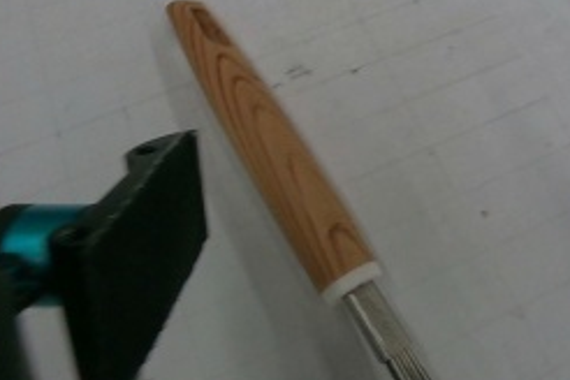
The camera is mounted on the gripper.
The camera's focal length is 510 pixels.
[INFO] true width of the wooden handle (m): 0.019
